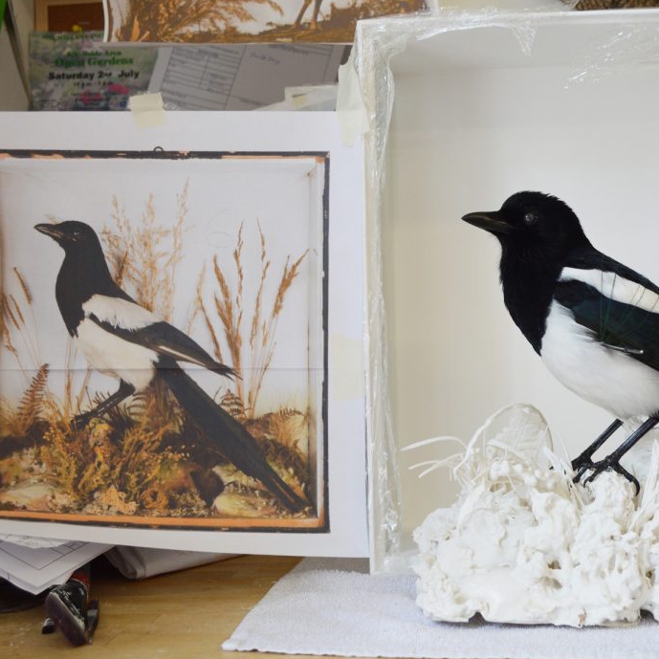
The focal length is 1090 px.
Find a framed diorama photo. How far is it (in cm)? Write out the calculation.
Pixel: (160, 333)
Opposite edges: (94, 116), (229, 549)
Span in the image = √((229 - 94)² + (549 - 116)²) = 454 px
Actual span ≈ 33.5 cm
Depth = focal length · actual span / span in the image = 1090 · 33.5 / 454 = 80.4 cm
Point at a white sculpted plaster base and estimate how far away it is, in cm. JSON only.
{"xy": [645, 539], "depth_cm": 70.9}
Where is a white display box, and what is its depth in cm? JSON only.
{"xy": [644, 189], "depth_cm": 89.1}
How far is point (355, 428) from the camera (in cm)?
80.2
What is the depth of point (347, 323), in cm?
80.6
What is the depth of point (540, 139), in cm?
89.8
